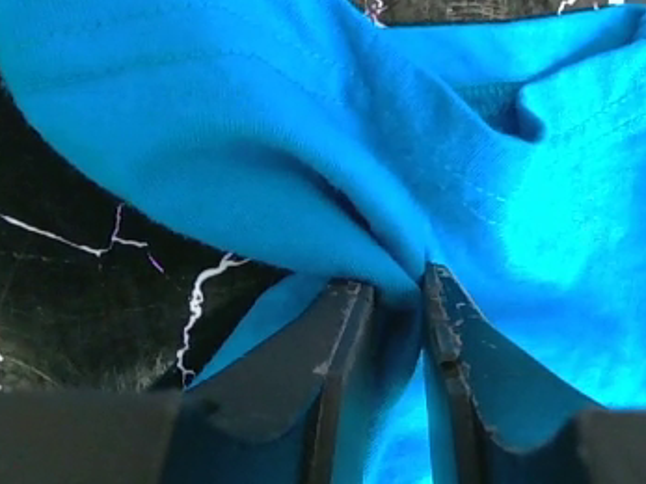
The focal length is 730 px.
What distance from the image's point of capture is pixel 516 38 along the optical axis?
0.474 ft

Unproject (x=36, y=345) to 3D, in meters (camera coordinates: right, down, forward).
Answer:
(-0.050, 0.018, 0.134)

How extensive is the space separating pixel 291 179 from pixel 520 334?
0.238ft

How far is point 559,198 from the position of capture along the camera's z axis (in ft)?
0.516

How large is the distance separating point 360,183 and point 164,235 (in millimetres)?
37

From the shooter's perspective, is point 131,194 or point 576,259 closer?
point 131,194

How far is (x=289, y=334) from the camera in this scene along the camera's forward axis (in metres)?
0.099

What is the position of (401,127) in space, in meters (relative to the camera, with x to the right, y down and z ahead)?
(0.015, -0.022, 0.135)

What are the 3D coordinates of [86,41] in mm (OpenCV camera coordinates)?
(-35, -30, 110)

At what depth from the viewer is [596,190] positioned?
0.161m

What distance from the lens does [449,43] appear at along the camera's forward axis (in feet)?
0.459

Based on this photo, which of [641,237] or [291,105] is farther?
[641,237]

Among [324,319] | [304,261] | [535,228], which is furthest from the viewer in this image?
[535,228]

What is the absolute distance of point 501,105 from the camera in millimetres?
146

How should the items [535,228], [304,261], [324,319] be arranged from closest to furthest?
[324,319]
[304,261]
[535,228]

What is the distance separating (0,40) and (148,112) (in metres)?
0.023

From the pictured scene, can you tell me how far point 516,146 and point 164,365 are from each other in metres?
0.082

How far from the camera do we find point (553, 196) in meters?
0.156

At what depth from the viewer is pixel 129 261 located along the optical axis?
0.135 m

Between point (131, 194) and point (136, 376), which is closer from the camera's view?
point (131, 194)

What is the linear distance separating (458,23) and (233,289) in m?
0.069

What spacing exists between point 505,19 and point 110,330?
0.323 ft

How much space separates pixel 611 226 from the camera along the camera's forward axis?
165 mm
